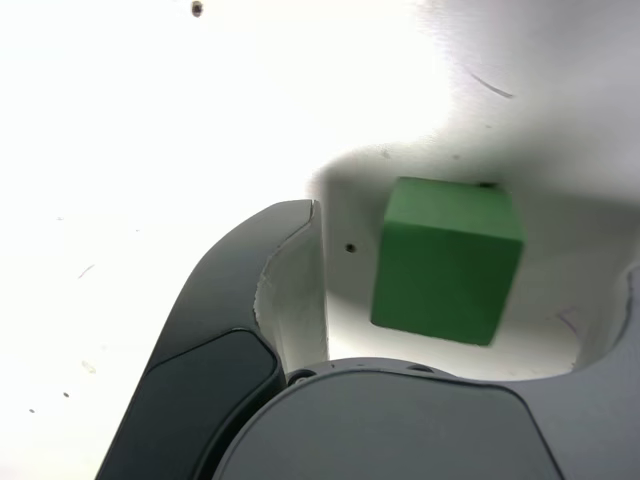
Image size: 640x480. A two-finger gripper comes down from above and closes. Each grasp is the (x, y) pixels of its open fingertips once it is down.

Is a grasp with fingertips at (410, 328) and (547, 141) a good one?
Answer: Yes

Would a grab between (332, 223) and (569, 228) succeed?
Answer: Yes

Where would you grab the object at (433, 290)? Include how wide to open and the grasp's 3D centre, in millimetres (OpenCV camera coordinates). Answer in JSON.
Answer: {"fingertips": [[356, 229], [530, 253]], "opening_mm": 61, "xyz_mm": [44, 0, 141]}

